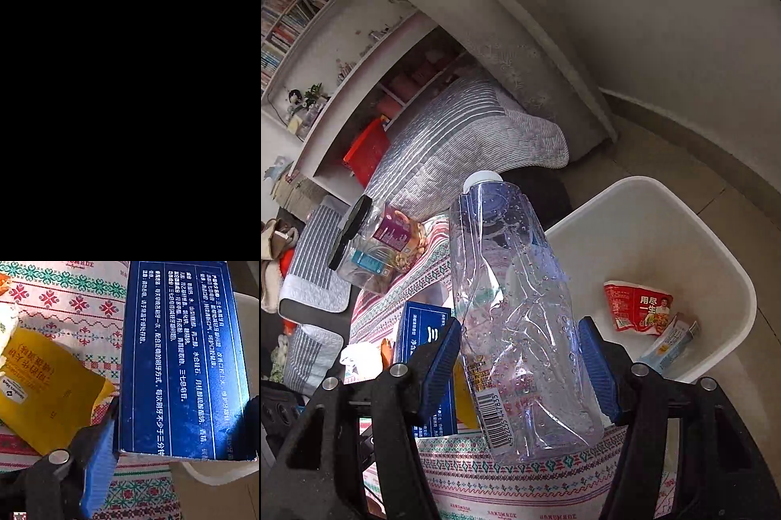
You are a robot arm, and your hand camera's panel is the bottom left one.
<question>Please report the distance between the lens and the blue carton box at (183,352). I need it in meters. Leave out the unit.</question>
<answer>0.117</answer>
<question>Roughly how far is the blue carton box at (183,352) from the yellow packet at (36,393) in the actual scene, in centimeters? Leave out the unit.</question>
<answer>12.4</answer>
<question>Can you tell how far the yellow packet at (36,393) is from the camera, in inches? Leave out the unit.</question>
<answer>7.8</answer>
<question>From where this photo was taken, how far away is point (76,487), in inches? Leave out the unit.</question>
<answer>3.1</answer>
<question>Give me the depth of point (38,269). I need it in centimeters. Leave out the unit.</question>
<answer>23.7</answer>
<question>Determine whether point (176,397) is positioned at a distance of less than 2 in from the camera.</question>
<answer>no</answer>
